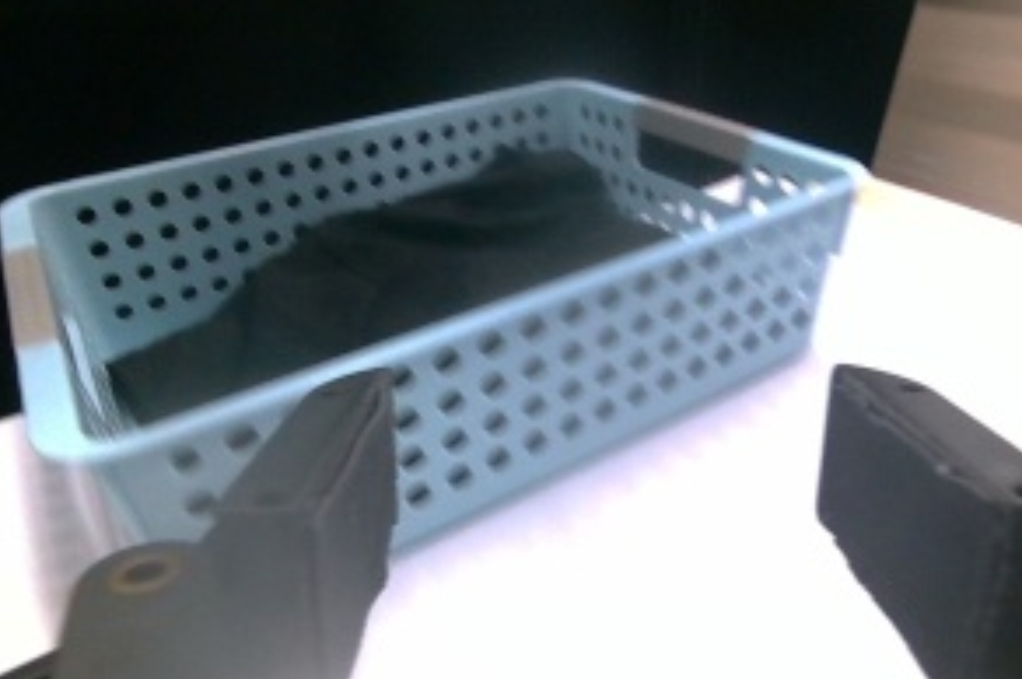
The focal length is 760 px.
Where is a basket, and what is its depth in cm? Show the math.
Pixel: (533, 379)
Edges: (26, 406), (841, 235)
Apparent size = sqrt((841 - 26)^2 + (406 - 235)^2) = 833 px
Physical size ≈ 28.1 cm
Depth = focal length * physical size / apparent size = 760 * 28.1 / 833 = 25.6 cm
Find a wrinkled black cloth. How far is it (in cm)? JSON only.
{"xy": [400, 264], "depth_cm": 36.7}
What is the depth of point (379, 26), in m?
1.062
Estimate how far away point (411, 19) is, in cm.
107.5
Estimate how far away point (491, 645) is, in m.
0.225
